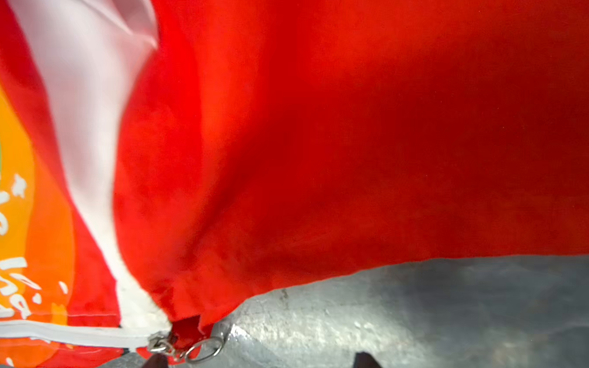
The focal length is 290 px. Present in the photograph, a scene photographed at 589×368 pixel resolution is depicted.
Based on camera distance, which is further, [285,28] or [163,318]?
[163,318]

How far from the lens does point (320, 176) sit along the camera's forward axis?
11.0 centimetres

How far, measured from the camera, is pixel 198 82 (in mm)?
101

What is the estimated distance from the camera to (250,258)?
0.12 m

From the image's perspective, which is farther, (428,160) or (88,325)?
(88,325)

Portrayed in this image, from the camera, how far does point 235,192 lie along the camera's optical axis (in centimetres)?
11.0

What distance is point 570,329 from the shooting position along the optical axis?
0.10m

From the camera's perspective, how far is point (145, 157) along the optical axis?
10.4 cm

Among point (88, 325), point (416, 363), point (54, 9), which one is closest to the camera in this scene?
point (54, 9)

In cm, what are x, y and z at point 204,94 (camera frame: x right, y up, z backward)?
(-3.1, 2.9, -10.0)

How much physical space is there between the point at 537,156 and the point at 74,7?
15.9 cm

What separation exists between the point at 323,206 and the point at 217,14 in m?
0.07

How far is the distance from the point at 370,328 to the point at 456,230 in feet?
0.17

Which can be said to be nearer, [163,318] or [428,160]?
[428,160]

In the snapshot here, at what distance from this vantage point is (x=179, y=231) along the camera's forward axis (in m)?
0.11

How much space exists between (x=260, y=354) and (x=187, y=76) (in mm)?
126

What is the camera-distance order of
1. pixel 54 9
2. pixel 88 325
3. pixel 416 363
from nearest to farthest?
pixel 54 9
pixel 416 363
pixel 88 325

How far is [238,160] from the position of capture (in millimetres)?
106

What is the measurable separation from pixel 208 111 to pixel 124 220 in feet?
0.17

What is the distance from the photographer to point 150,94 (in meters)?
0.10

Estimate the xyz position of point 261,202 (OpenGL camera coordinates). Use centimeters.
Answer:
(-1.3, -0.7, -11.2)

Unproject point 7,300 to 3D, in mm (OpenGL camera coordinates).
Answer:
(-204, -77, -181)
